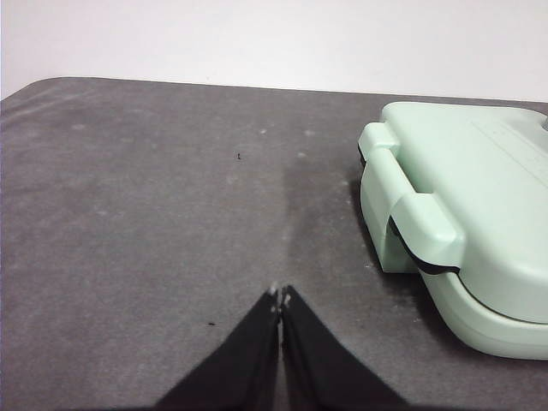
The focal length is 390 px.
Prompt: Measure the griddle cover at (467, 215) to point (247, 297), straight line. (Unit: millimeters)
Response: 152 mm.

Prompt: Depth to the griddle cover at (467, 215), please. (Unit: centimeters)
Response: 22.7 cm.

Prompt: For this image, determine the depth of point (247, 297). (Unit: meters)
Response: 0.276 m.

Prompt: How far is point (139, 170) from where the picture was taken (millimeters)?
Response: 415 mm.

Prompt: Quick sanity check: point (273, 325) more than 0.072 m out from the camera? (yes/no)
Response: Yes.

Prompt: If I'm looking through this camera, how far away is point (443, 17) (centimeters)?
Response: 64.2 cm.

